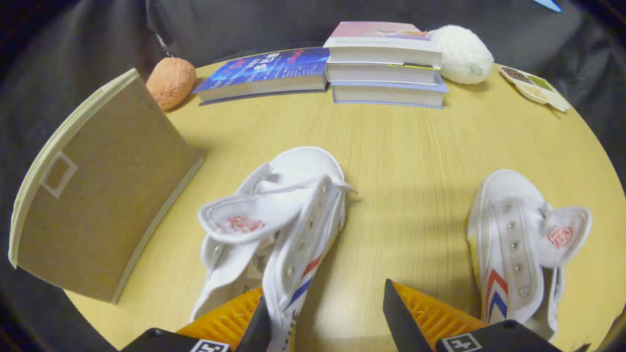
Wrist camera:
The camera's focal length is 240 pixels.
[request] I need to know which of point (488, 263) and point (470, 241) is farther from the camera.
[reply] Point (470, 241).
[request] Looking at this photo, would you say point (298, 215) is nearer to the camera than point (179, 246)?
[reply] Yes.
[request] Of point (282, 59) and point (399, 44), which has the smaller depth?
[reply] Point (399, 44).
